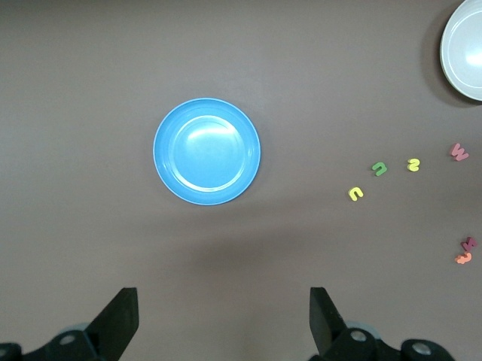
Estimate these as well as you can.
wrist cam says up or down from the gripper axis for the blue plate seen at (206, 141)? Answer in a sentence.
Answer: Shift up, then it points at the blue plate.
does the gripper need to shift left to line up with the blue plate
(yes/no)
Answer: Yes.
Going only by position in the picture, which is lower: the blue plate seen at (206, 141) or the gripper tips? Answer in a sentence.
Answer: The gripper tips are lower in the picture.
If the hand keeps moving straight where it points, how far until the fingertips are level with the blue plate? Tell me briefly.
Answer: Roughly 397 millimeters.
